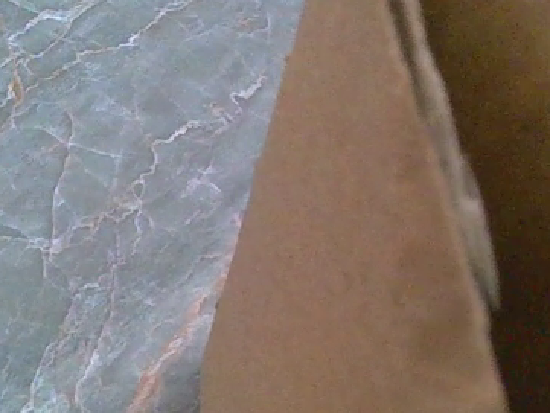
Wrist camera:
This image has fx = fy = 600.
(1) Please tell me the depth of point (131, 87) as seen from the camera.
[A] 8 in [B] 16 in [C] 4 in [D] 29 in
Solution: [A]
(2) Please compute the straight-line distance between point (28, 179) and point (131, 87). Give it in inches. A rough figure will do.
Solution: 2 in
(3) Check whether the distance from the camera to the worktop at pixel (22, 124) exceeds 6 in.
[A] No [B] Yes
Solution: [B]
